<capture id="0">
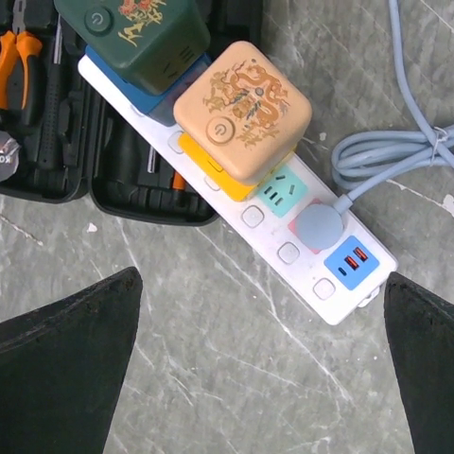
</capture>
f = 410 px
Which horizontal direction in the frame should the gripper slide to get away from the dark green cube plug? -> Right
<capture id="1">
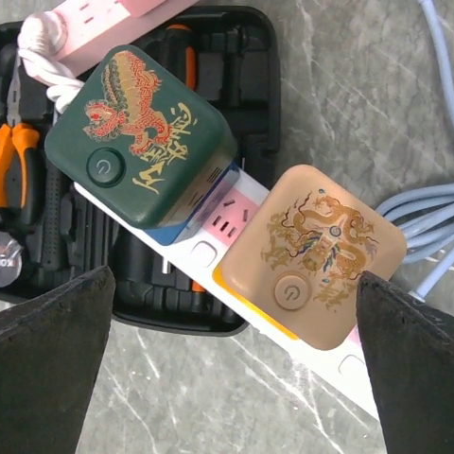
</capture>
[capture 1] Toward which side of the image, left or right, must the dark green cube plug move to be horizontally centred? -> Right
